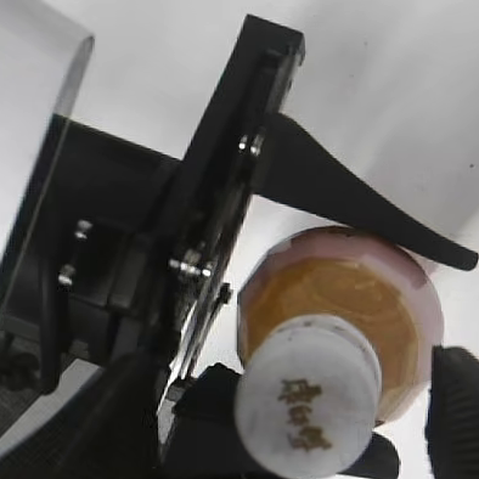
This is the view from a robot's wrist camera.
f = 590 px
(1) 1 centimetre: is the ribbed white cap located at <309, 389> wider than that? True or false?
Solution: true
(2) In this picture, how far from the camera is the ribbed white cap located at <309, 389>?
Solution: approximately 4.4 inches
